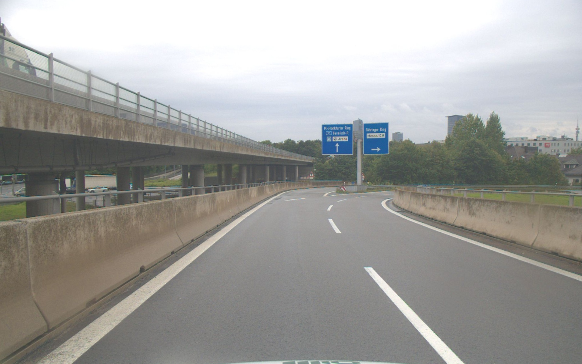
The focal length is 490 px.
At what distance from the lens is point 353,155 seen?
71.5m

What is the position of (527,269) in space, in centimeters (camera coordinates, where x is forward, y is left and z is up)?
(888, -421, -156)

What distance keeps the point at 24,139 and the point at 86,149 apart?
580 centimetres

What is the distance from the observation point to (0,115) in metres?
9.37

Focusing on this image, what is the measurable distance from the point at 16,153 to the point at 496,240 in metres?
15.2

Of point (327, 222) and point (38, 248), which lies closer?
point (38, 248)

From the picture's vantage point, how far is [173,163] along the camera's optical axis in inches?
1474

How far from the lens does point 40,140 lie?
618 inches

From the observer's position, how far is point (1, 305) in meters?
4.07

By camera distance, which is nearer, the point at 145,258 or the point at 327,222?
the point at 145,258

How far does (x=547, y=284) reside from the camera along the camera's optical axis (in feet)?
24.9

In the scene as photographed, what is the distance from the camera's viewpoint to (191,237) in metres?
11.4

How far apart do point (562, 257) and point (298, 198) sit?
1296 inches

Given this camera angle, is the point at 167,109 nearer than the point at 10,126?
No

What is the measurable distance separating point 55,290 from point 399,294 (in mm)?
4194

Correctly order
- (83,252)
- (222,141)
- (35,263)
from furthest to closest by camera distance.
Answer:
(222,141) → (83,252) → (35,263)

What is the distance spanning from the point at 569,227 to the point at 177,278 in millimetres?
8181

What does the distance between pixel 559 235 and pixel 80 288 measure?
9814 millimetres

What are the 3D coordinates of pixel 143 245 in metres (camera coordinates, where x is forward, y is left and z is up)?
(8.06, 2.50, -1.04)

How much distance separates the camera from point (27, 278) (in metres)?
4.48

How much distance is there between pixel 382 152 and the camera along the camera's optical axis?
69.9 metres

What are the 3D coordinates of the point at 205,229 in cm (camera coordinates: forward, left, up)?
(1340, 246, -132)

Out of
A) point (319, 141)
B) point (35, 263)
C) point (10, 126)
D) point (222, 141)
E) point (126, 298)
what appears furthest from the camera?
point (319, 141)
